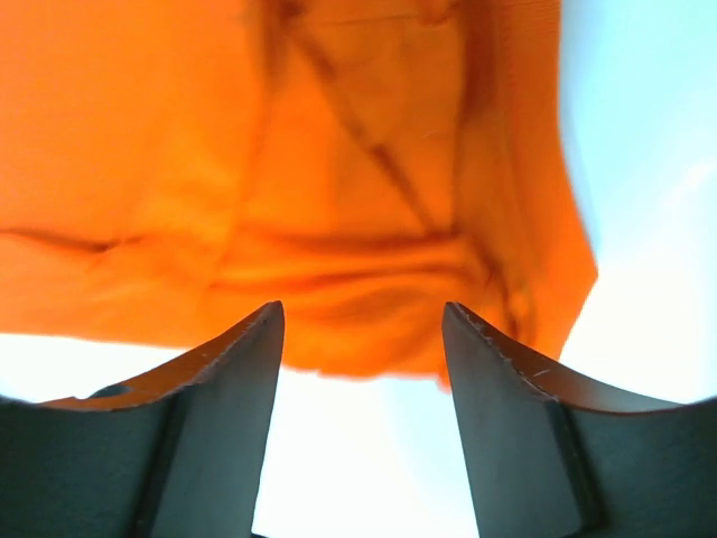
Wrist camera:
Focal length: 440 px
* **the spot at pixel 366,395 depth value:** 261mm
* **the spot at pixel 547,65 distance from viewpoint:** 140mm
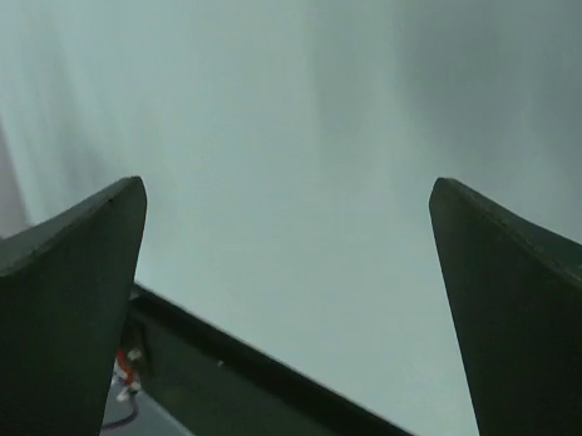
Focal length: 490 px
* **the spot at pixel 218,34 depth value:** 296mm
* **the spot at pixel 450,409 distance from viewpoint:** 247mm
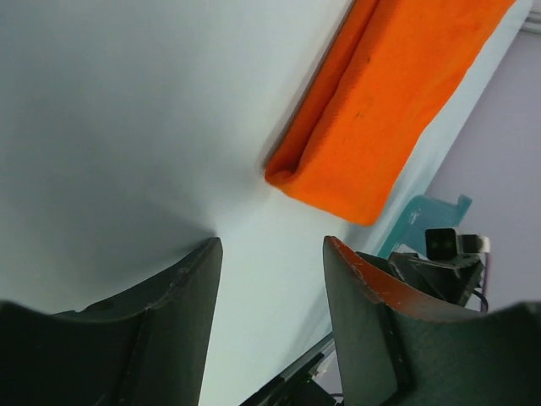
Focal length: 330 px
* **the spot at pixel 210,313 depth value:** 130mm
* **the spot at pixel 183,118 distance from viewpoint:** 103mm
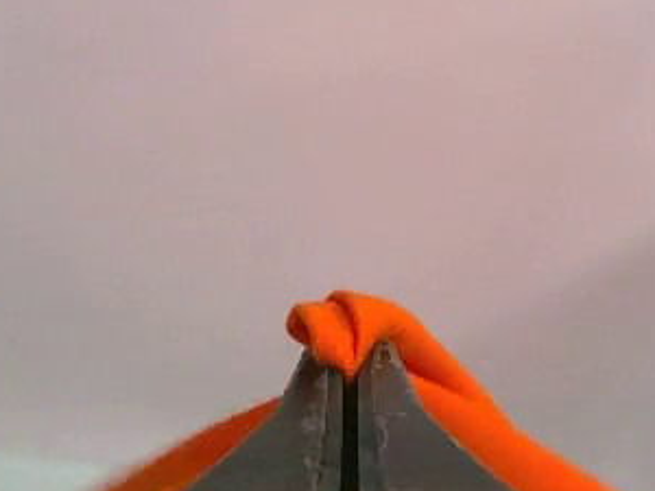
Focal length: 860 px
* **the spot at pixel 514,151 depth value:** 688mm
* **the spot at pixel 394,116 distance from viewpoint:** 654mm
